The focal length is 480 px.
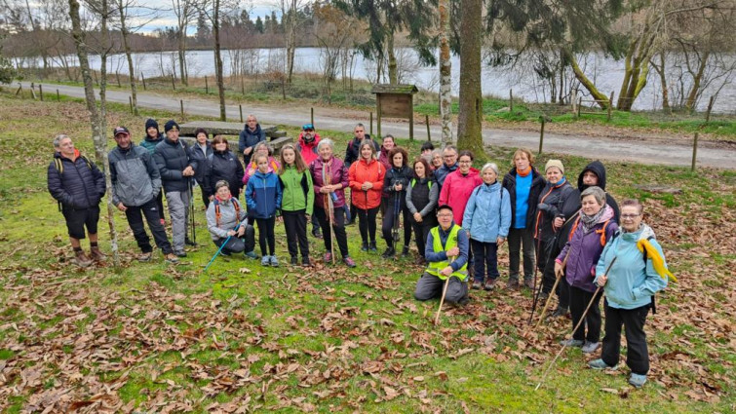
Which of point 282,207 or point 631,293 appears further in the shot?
point 282,207

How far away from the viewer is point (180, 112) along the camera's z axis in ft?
84.3

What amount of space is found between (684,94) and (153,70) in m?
54.9

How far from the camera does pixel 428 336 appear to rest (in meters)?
5.93

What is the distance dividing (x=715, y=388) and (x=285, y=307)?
16.7ft

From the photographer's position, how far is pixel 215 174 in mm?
8375

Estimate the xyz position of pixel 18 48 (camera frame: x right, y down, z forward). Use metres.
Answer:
(-32.76, -14.87, 44.59)

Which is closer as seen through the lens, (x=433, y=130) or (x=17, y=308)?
(x=17, y=308)

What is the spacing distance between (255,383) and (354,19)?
3034 centimetres

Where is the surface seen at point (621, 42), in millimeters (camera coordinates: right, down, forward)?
(10017, -6511, 18828)

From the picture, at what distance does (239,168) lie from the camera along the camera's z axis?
8602 mm

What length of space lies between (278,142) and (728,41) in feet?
77.1

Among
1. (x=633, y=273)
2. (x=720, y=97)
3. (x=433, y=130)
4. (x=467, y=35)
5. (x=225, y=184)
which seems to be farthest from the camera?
(x=720, y=97)

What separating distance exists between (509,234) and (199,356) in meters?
4.71

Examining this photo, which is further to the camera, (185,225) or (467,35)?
(467,35)

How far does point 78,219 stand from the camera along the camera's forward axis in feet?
23.8

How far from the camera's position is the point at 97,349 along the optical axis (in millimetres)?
5398

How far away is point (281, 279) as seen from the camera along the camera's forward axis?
23.8ft

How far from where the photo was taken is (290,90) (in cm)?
3412

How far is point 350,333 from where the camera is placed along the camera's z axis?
5.91 meters

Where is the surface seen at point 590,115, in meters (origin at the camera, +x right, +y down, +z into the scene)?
(10.84, -4.47, 23.23)

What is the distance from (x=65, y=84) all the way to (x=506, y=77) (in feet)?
124

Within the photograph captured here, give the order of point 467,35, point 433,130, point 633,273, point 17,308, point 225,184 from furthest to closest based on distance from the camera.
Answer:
point 433,130
point 467,35
point 225,184
point 17,308
point 633,273
